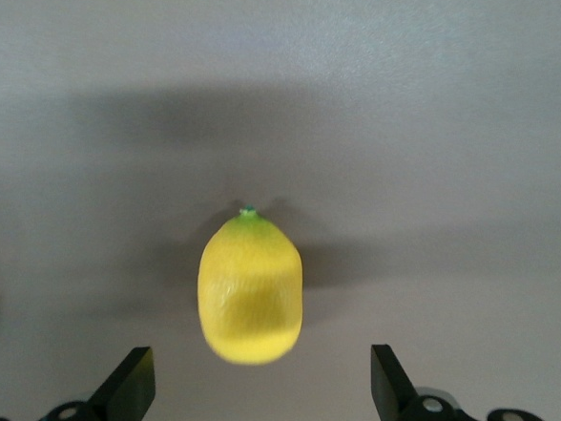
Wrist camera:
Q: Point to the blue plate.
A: I don't see any blue plate in this image.
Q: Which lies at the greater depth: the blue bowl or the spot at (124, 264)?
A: I can't spot any blue bowl.
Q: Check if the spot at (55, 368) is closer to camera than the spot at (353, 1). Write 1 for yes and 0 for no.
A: 0
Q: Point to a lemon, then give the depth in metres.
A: (249, 291), 0.201 m
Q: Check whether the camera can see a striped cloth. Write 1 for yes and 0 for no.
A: 0
